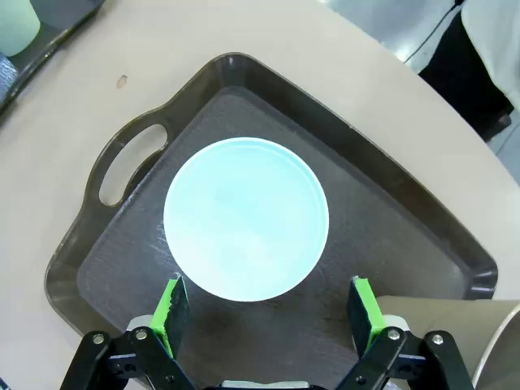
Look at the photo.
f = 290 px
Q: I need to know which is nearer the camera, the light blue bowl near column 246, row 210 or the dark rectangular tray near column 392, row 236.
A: The light blue bowl
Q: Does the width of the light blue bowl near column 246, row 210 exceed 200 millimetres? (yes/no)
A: No
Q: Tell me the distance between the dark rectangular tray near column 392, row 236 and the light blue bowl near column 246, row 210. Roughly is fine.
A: Roughly 0.15 metres
